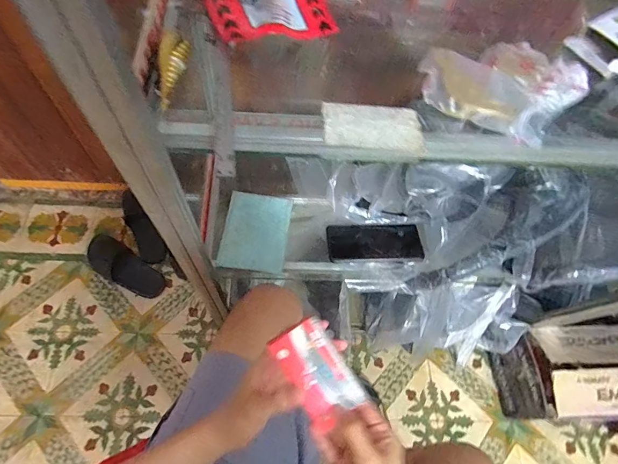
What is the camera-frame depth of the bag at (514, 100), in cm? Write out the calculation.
Edges: (430, 50), (576, 103)
Real size across the view ≈ 14.9 cm
Apparent size = √((576 - 430)² + (103 - 50)²) = 155 px
Focal length ≈ 370 px
Depth = focal length · real size / apparent size = 370 · 14.9 / 155 = 35.6 cm
